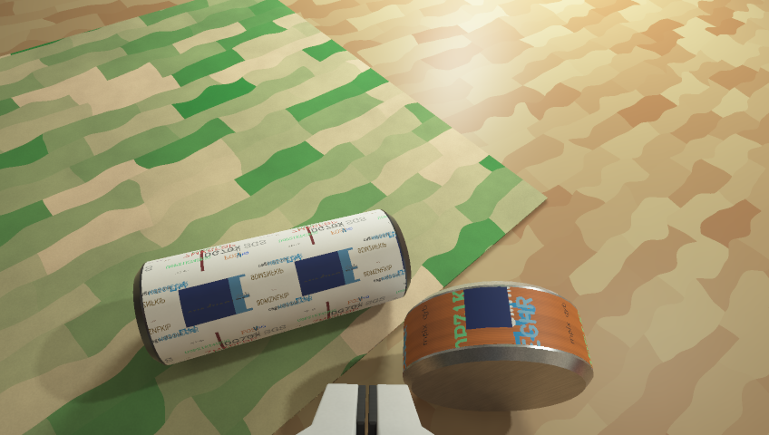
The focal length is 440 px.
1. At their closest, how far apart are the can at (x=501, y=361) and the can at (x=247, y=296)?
1.8 centimetres.
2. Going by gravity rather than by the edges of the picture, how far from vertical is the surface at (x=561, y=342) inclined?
66 deg.
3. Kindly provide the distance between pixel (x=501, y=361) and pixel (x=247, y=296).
11.9 centimetres.
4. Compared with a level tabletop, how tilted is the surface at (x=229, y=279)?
14 deg.
